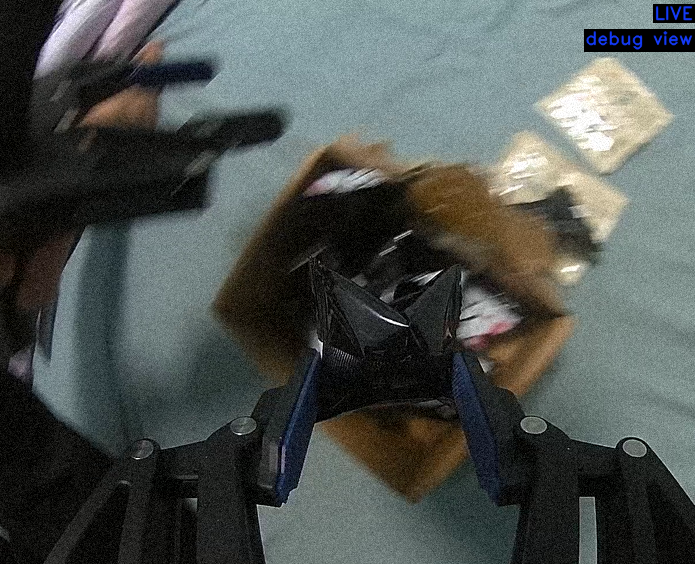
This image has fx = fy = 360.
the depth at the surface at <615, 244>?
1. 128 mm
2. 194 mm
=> 2
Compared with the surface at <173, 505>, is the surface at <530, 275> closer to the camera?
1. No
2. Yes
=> 1
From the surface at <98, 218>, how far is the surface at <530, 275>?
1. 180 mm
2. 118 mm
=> 1
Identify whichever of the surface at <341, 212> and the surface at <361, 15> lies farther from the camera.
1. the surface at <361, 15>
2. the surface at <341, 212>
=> 1
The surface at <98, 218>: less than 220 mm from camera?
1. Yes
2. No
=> 1
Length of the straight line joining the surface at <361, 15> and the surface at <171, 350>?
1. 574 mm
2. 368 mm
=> 2
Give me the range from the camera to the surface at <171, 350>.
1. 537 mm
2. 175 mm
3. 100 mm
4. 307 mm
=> 4
